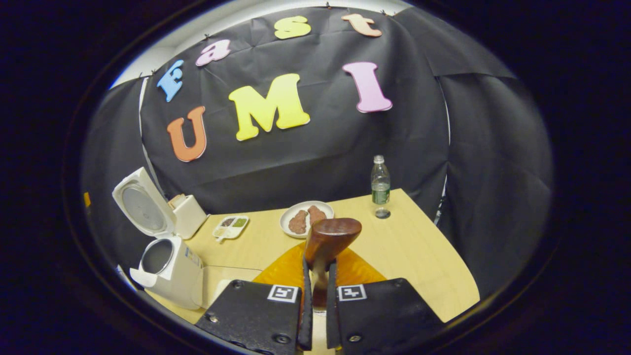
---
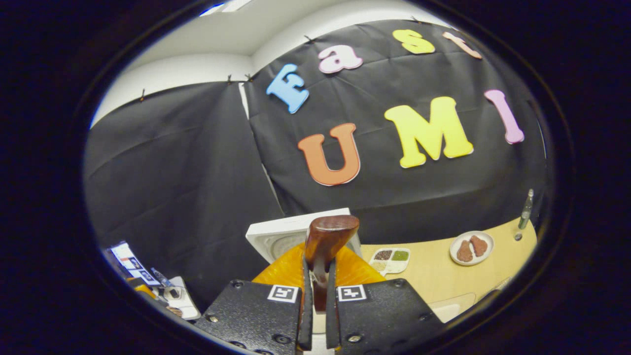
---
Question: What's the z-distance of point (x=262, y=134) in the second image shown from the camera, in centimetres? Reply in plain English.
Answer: The depth is 88.1 cm.

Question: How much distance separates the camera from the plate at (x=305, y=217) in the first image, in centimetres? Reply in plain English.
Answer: I'd say 57.3 cm.

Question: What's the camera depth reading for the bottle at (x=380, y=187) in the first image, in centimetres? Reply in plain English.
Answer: 44.8 cm.

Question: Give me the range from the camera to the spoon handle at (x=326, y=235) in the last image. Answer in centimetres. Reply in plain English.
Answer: That's 8.5 cm.

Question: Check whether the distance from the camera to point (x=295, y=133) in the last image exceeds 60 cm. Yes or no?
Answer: yes

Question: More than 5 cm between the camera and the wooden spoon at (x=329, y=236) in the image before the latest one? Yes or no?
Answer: yes

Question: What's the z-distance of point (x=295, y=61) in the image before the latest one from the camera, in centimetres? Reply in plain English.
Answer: Estimated at 53.5 cm.

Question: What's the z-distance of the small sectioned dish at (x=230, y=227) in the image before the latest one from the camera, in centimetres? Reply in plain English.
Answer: That's 57.3 cm.

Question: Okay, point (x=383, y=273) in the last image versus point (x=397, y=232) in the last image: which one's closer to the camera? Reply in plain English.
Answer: That would be point (x=383, y=273) in the last image.

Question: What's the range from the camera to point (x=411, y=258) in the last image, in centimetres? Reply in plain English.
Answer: Somewhere near 47.6 cm.

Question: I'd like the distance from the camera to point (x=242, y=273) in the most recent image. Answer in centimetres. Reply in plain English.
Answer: Somewhere near 86.1 cm.

